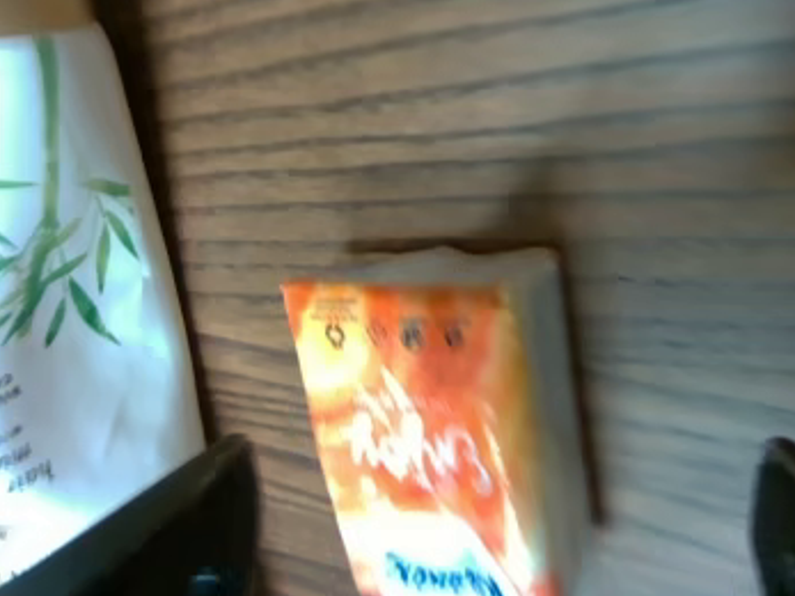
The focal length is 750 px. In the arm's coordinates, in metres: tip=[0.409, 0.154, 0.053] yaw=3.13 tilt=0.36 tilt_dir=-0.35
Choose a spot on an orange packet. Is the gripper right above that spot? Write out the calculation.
Orange packet: pixel (429, 333)
Spot straight below the gripper: (604, 295)
Error right in the image: about -0.025 m
Error up in the image: about 0.001 m
Image right, in the arm's axes = (cos(yaw), sin(yaw)) = (cos(3.13), sin(3.13)) = (-1.000, 0.012)
Image up, in the arm's axes = (-sin(yaw), cos(yaw)) = (-0.012, -1.000)
Move = error right * image right + error up * image up = -0.025 * (-1.000, 0.012) + 0.001 * (-0.012, -1.000) = (0.025, -0.001) m
New position = tip + move = (0.409, 0.154) + (0.025, -0.001) = (0.434, 0.153) m
Length of the move = sqrt(0.025^2 + (-0.001)^2) = 0.025 m
Lined up (within 0.02 m)? 0.025 >= 0.02, so no
